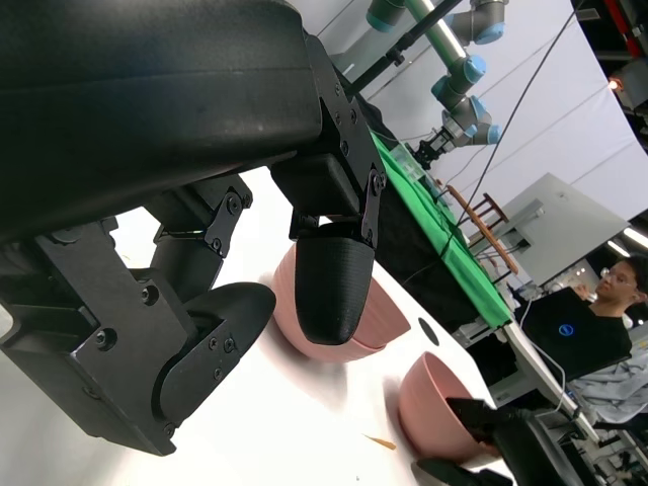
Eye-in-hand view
**Give the pixel coordinates of a seated person. (Use "missing" if it's out of view.)**
column 608, row 335

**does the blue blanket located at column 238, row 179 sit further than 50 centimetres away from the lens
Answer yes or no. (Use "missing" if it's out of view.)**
missing

**Checking: how far is the green-covered table located at column 435, row 233 from my camera right now (cm)? Roughly is fine. Spell it out. (Use "missing" if it's out of view.)**
one hundred seven centimetres

